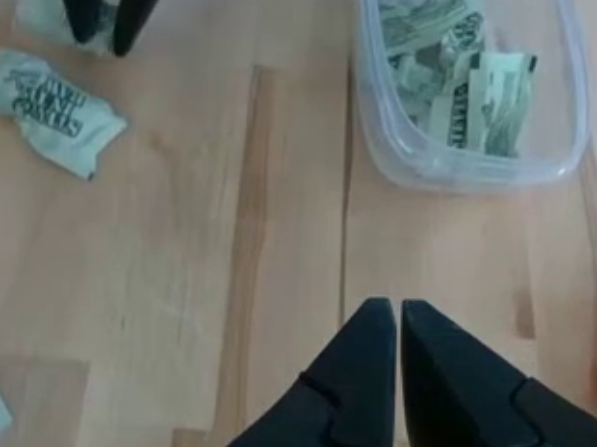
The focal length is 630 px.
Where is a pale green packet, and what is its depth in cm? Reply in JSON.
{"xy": [70, 122], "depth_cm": 23.2}
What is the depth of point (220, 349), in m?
0.23
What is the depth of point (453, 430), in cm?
7.0
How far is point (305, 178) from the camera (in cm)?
26.1
